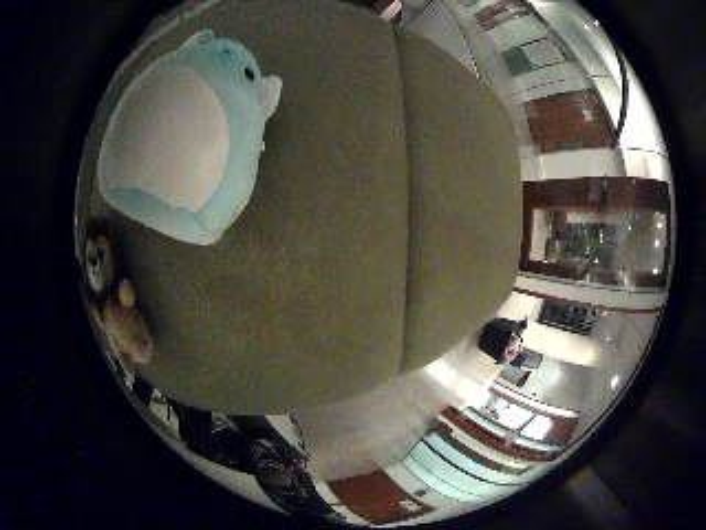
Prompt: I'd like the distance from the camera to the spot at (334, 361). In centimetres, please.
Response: 17.1 centimetres.

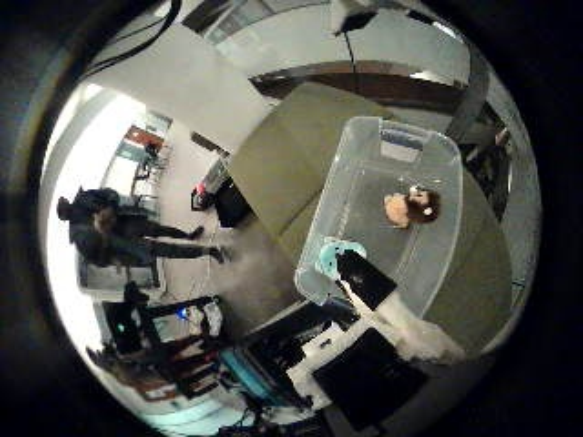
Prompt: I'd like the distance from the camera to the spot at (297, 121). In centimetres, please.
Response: 58.9 centimetres.

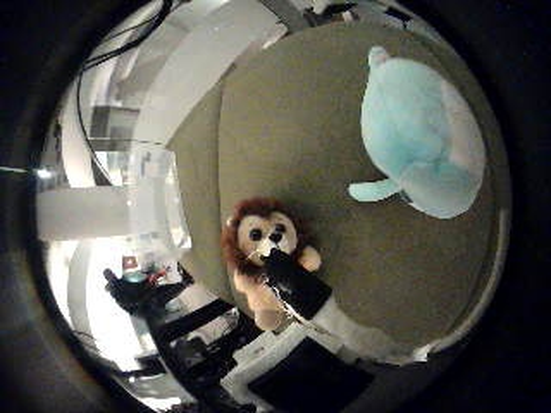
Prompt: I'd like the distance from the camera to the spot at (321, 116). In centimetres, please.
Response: 15.4 centimetres.

